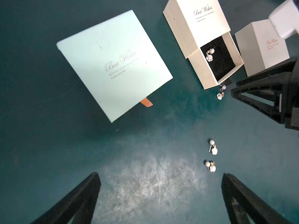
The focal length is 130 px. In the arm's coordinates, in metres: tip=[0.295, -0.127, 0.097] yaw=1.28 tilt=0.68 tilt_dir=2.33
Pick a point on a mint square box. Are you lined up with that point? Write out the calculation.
Mint square box: at (113, 65)
Spot straight below the gripper: (138, 156)
Offset right in the picture ≈ -0.037 m
Offset up in the picture ≈ 0.100 m
Picture right, in the arm's axes = (cos(yaw), sin(yaw)) = (cos(1.28), sin(1.28)) = (0.287, 0.958)
Picture up, in the arm's axes = (-sin(yaw), cos(yaw)) = (-0.958, 0.287)
Move = offset right × picture right + offset up × picture up = -0.037 × (0.287, 0.958) + 0.100 × (-0.958, 0.287) = (-0.106, -0.007) m
Target = tip + move = (0.295, -0.127) + (-0.106, -0.007) = (0.189, -0.134) m
Length of the move = √((-0.106)² + (-0.007)²) = 0.106 m
Lined up (within 0.02 m)? 0.106 ≥ 0.02, so no
